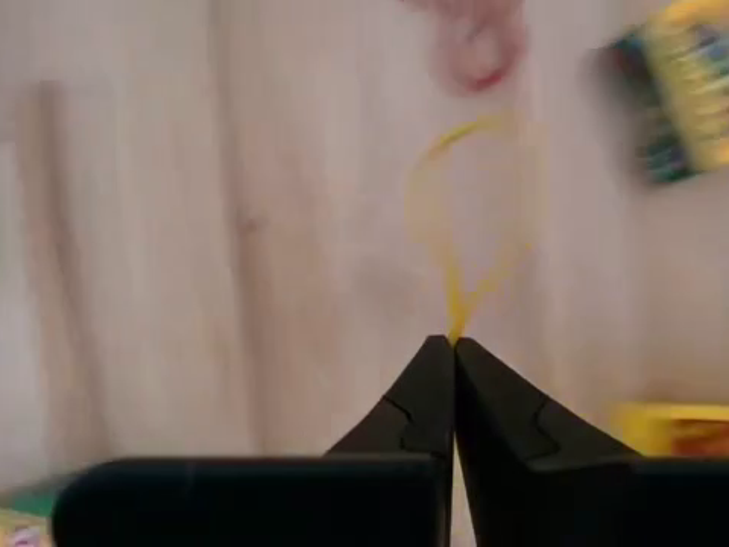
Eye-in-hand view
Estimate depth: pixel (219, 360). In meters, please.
0.23 m
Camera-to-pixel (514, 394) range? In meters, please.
0.07 m
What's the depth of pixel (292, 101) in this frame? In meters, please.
0.23 m
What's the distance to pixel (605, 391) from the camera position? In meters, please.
0.22 m
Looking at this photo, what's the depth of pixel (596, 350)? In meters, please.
0.22 m
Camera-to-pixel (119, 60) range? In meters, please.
0.23 m
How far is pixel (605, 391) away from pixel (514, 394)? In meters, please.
0.17 m
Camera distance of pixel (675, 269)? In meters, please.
0.22 m
